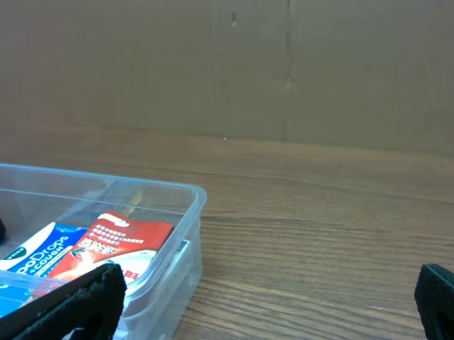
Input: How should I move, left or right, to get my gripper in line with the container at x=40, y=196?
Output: Left
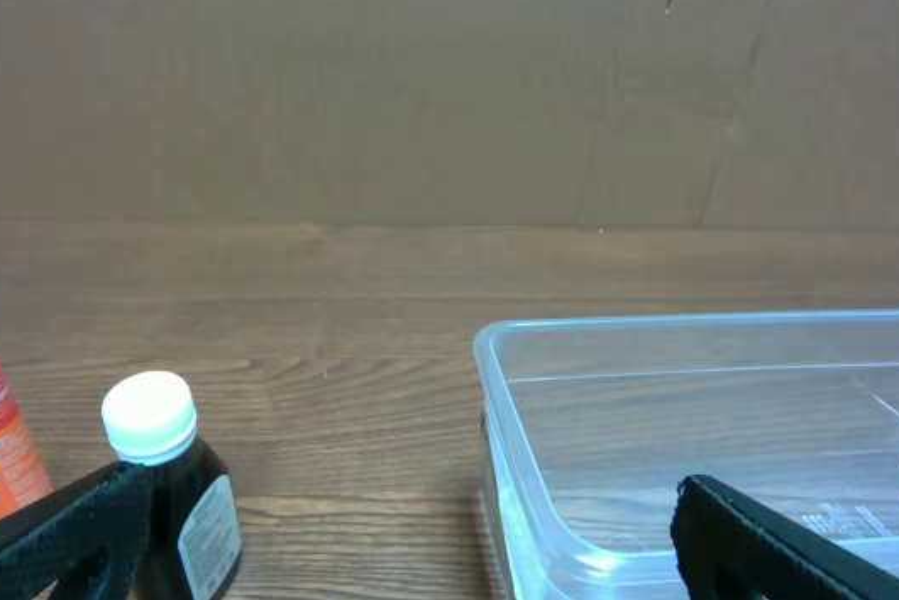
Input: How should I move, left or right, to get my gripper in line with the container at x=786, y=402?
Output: Right
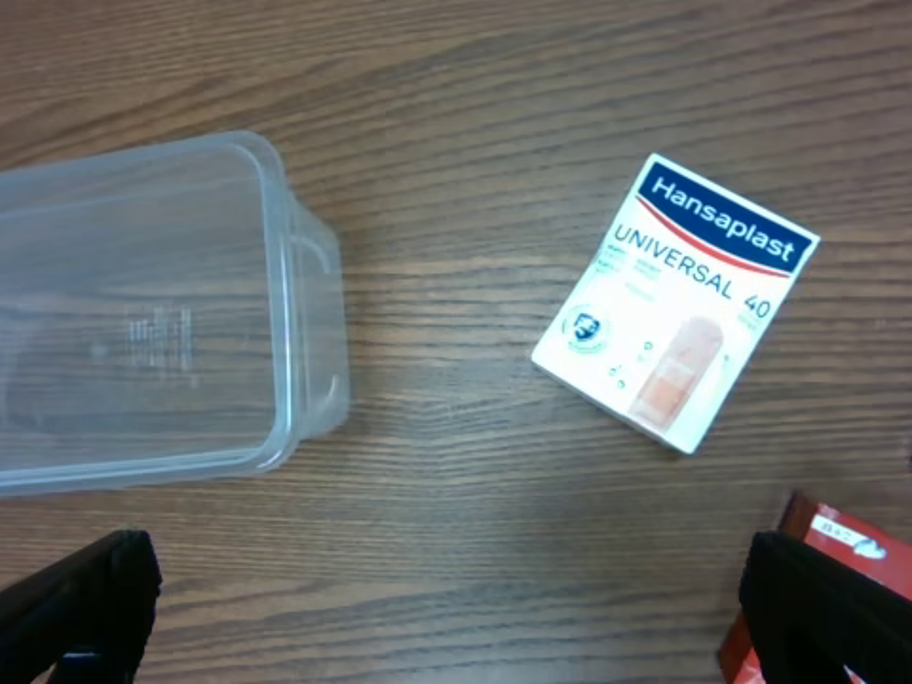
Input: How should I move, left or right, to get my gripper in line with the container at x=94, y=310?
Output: Left
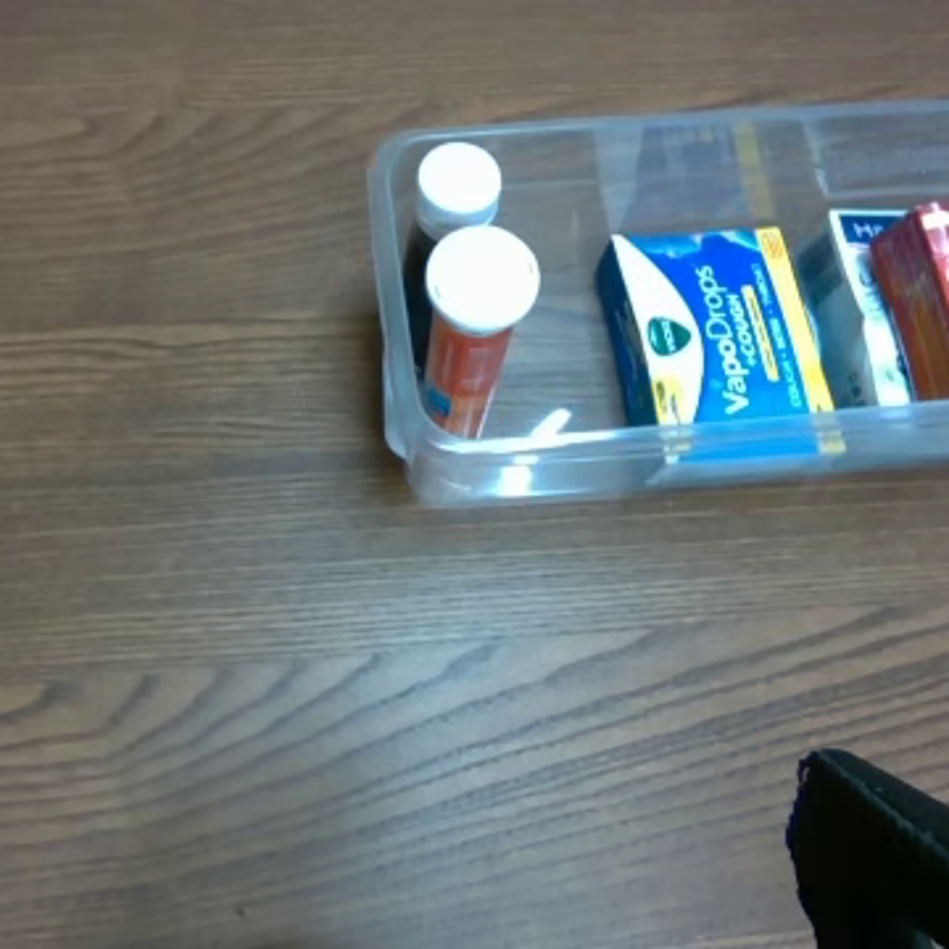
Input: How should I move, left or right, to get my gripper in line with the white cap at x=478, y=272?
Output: Right
